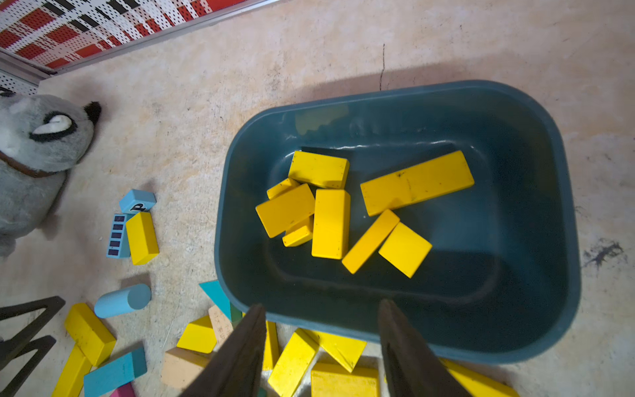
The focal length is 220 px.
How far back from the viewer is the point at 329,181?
221 millimetres

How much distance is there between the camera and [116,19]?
0.42 m

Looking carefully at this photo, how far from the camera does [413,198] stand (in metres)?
0.20

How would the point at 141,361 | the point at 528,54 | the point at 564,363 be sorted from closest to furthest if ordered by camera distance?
the point at 564,363 < the point at 528,54 < the point at 141,361

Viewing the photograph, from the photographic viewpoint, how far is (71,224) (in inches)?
14.75

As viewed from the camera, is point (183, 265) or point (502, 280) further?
point (183, 265)

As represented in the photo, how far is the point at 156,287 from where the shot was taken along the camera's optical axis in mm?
294

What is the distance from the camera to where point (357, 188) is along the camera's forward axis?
0.23 m

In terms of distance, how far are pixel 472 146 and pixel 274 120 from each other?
0.18 meters

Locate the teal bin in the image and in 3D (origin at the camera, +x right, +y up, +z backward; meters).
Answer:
(566, 205), at (0.140, -0.006, -0.125)

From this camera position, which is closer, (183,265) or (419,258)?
(419,258)

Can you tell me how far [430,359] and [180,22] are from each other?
56.9cm

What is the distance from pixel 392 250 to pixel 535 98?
0.18 meters

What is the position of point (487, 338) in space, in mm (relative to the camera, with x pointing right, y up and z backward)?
(103, -82, -136)

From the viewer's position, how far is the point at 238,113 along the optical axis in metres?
0.30

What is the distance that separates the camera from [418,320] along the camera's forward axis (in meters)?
0.16

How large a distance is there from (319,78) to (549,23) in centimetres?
22.0

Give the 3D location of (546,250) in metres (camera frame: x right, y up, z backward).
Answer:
(0.141, -0.032, -0.138)
